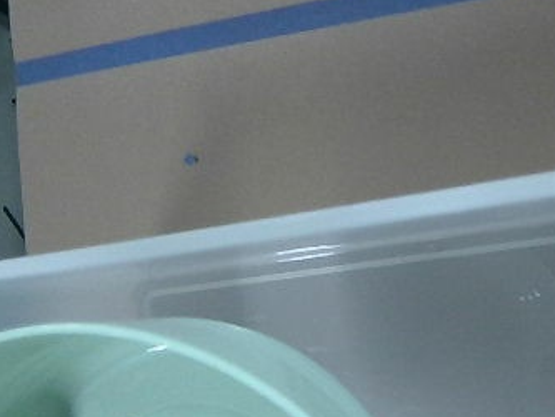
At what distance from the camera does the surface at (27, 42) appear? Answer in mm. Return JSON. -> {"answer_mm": 317}
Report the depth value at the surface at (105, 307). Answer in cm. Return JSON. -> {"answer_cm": 30.1}
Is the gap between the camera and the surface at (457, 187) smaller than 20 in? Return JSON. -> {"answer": true}
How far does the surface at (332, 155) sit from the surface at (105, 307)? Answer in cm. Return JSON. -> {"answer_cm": 10.7}
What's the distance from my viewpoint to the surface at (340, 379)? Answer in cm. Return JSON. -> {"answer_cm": 25.8}
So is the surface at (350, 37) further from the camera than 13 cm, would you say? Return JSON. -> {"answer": true}
